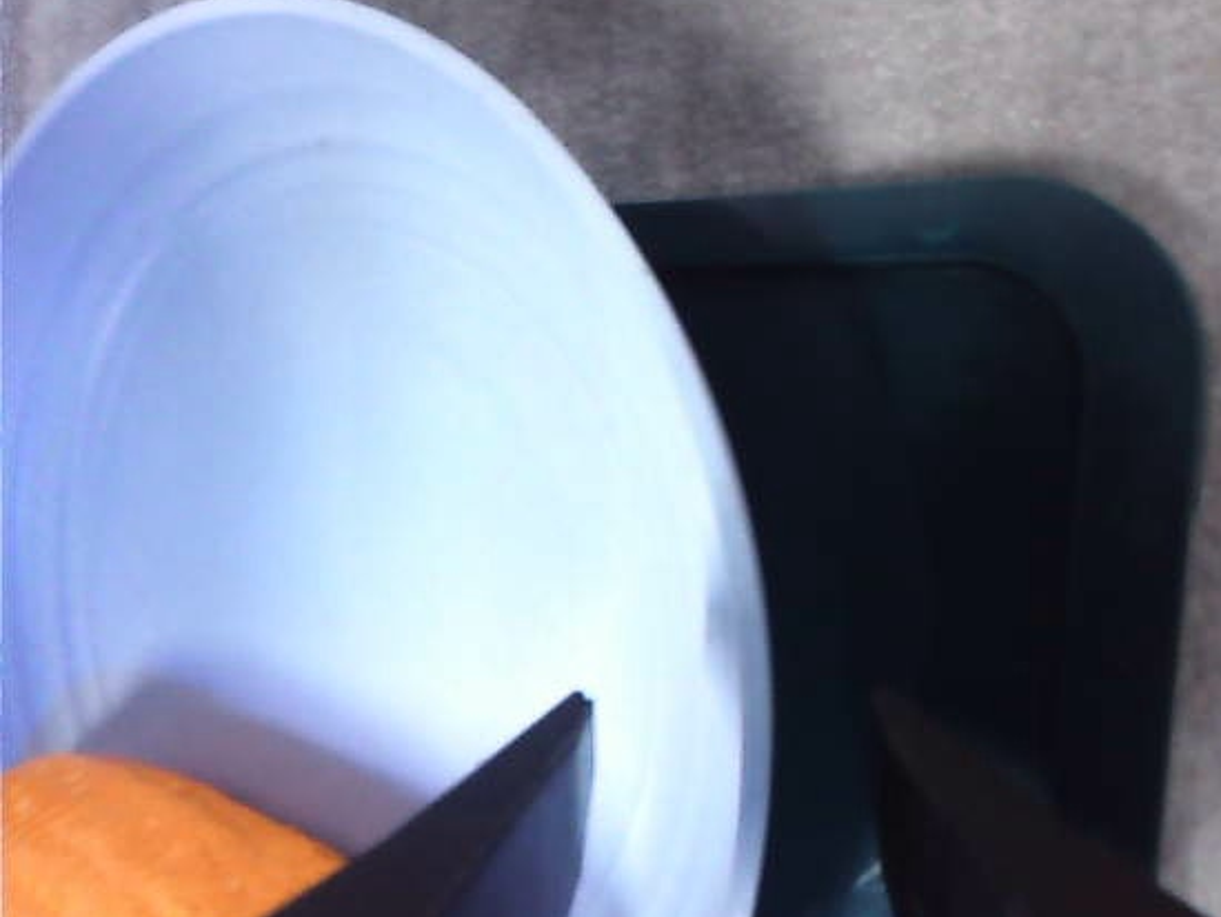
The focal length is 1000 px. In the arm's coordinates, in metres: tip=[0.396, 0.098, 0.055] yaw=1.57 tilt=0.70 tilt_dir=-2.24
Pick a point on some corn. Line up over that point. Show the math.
Corn: pixel (134, 887)
Spot straight below the gripper: (743, 719)
Offset right in the picture ≈ -0.107 m
Offset up in the picture ≈ -0.037 m
Picture right, in the arm's axes = (cos(yaw), sin(yaw)) = (cos(1.57), sin(1.57)) = (0.001, 1.000)
Picture up, in the arm's axes = (-sin(yaw), cos(yaw)) = (-1.000, 0.001)
Move = offset right × picture right + offset up × picture up = -0.107 × (0.001, 1.000) + (-0.037) × (-1.000, 0.001) = (0.037, -0.107) m
Target = tip + move = (0.396, 0.098) + (0.037, -0.107) = (0.433, -0.009) m
Length of the move = √(0.037² + (-0.107)²) = 0.113 m
Lined up already (within 0.02 m)? 0.113 ≥ 0.02, so no
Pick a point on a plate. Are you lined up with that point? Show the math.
Plate: pixel (336, 396)
Spot straight below the gripper: (743, 719)
Offset right in the picture ≈ -0.093 m
Offset up in the picture ≈ 0.047 m
Picture right, in the arm's axes = (cos(yaw), sin(yaw)) = (cos(1.57), sin(1.57)) = (0.001, 1.000)
Picture up, in the arm's axes = (-sin(yaw), cos(yaw)) = (-1.000, 0.001)
Move = offset right × picture right + offset up × picture up = -0.093 × (0.001, 1.000) + 0.047 × (-1.000, 0.001) = (-0.047, -0.093) m
Target = tip + move = (0.396, 0.098) + (-0.047, -0.093) = (0.349, 0.005) m
Length of the move = √((-0.047)² + (-0.093)²) = 0.104 m
Lined up (within 0.02 m)? 0.104 ≥ 0.02, so no
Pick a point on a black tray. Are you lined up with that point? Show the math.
Black tray: pixel (977, 509)
Spot straight below the gripper: (743, 719)
Offset right in the picture ≈ 0.023 m
Offset up in the picture ≈ 0.027 m
Picture right, in the arm's axes = (cos(yaw), sin(yaw)) = (cos(1.57), sin(1.57)) = (0.001, 1.000)
Picture up, in the arm's axes = (-sin(yaw), cos(yaw)) = (-1.000, 0.001)
Move = offset right × picture right + offset up × picture up = 0.023 × (0.001, 1.000) + 0.027 × (-1.000, 0.001) = (-0.027, 0.023) m
Target = tip + move = (0.396, 0.098) + (-0.027, 0.023) = (0.369, 0.121) m
Length of the move = √((-0.027)² + 0.023²) = 0.035 m
Lined up (within 0.02 m)? 0.035 ≥ 0.02, so no
